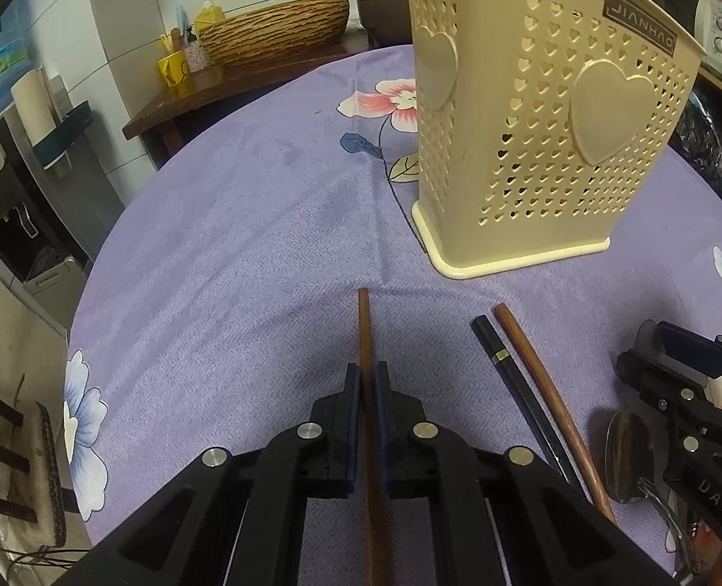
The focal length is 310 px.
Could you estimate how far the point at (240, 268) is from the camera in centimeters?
16.6
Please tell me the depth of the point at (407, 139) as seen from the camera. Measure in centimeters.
22.8
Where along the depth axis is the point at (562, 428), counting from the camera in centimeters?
10.2
